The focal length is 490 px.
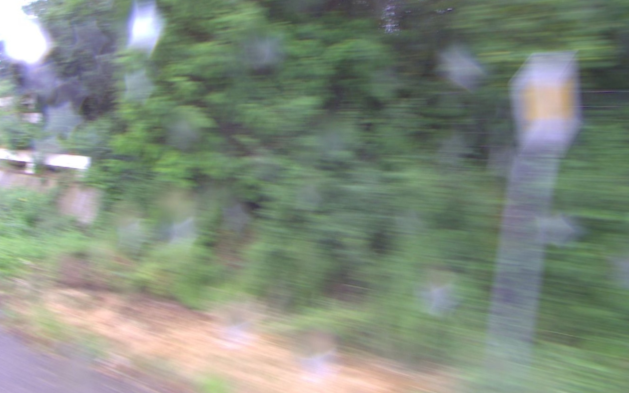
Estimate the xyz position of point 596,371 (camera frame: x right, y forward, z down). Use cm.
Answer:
(229, 407, 137)

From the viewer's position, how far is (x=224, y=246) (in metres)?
7.46

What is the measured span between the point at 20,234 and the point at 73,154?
111 inches

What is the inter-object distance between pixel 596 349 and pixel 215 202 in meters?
5.61

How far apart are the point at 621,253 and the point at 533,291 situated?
34.2 inches

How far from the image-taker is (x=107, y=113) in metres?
12.3

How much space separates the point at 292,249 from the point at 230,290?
3.21ft

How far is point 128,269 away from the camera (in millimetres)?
6624

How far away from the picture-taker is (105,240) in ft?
23.0

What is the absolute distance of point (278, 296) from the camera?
238 inches

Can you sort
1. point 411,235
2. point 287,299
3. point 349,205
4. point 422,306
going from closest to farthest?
point 422,306 → point 411,235 → point 287,299 → point 349,205

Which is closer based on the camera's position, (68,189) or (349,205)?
(349,205)

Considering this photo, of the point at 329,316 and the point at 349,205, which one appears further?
the point at 349,205

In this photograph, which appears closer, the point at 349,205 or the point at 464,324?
the point at 464,324

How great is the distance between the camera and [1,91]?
604 inches

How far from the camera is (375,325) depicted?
4.90 meters

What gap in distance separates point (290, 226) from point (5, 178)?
938 centimetres

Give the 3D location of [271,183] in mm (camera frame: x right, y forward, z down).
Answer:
(-594, 6843, -169)

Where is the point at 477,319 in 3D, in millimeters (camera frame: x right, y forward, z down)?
(1582, 4849, 1160)

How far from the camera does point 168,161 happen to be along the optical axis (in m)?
7.24

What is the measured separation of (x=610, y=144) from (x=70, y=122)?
1115cm

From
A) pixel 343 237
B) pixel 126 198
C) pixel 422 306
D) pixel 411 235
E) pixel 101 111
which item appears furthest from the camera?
pixel 101 111

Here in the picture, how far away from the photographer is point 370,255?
596cm
